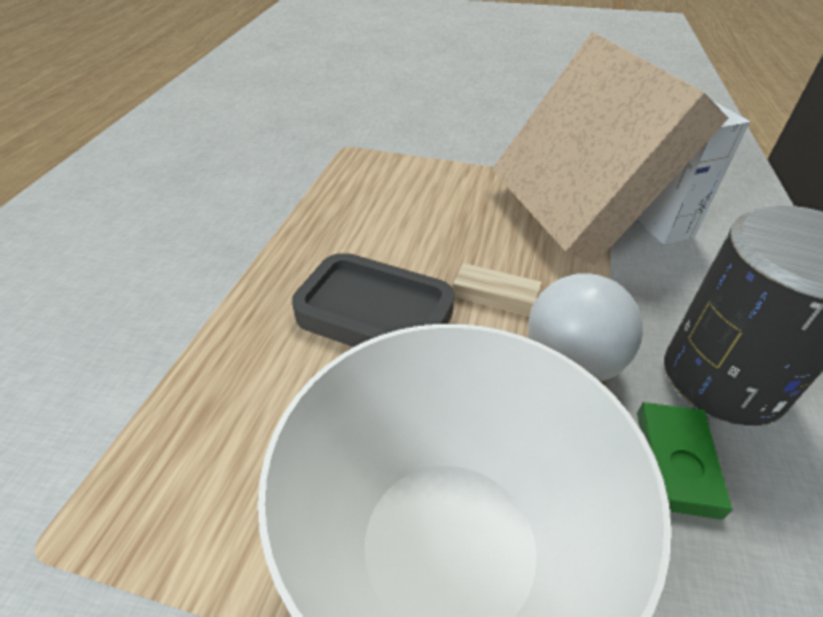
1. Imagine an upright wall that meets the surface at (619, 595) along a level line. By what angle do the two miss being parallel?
20°.
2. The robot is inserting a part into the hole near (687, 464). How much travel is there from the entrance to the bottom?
0.3 centimeters.
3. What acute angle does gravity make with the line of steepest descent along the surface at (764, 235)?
90°.
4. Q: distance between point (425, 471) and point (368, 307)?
12.9 centimeters.
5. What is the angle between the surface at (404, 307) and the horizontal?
0°.
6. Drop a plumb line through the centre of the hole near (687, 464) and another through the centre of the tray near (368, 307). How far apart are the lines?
21.4 centimeters.
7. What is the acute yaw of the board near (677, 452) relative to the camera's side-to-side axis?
81°.
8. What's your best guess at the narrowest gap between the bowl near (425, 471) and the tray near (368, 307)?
6.2 centimeters.
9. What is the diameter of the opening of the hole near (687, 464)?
1.8 centimeters.
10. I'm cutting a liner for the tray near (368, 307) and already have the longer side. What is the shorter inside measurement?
5.3 centimeters.
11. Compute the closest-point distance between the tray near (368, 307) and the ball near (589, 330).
5.5 centimeters.
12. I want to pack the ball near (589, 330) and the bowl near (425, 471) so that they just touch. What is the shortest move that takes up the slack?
4.8 centimeters.
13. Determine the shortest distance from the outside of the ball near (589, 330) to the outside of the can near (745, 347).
2.4 centimeters.
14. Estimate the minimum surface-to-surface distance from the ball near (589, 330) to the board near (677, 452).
2.1 centimeters.
